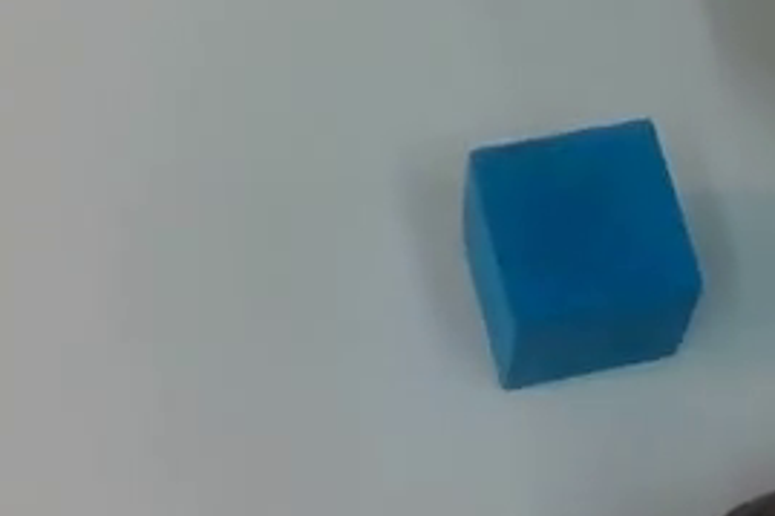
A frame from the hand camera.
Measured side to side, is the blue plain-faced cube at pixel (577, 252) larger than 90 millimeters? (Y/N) N
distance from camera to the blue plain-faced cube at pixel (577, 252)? 438 millimeters
